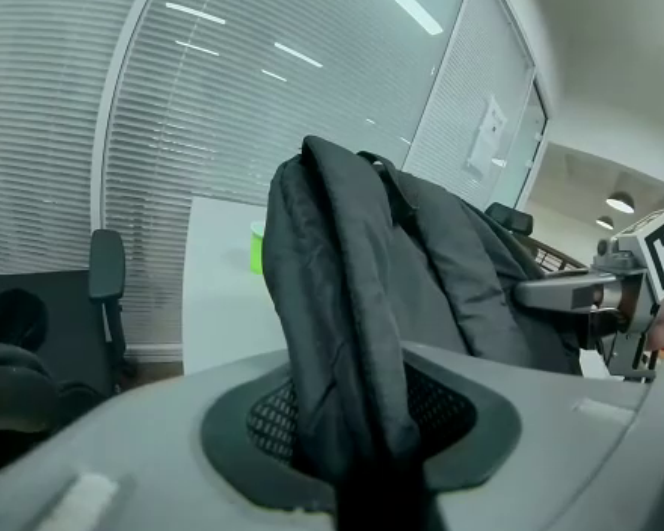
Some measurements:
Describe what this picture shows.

A wrist or gripper camera looks at a dark padded bag in an office with glass walls, blinds, a white desk and a dark chair.

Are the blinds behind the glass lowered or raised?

The blinds are lowered.

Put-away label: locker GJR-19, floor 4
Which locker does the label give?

Locker GJR-19

Next, the distance between the spot at pixel x=444, y=385 and the backpack at x=362, y=349.

3.4 cm

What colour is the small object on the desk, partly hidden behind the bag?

It is bright green.

How far do you reckon the spot at pixel x=394, y=412 is from the spot at pixel x=516, y=291?

17.3 cm

Depth estimate for the spot at pixel x=292, y=305, please.

10.3 cm

